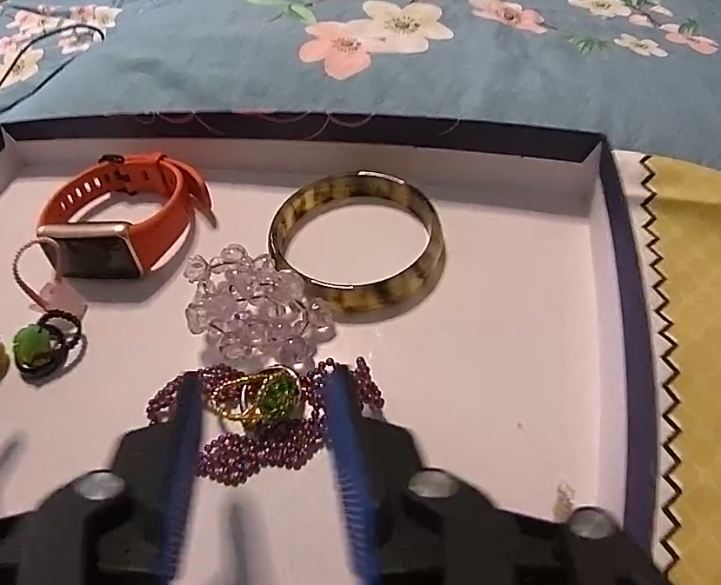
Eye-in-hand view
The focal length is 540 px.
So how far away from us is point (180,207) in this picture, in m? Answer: About 0.195 m.
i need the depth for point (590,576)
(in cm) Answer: About 6.2 cm.
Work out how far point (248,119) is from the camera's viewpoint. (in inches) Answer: About 8.3 in.
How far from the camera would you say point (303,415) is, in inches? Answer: About 6.1 in.
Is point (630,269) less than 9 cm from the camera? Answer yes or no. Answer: No.
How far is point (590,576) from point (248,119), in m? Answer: About 0.201 m.
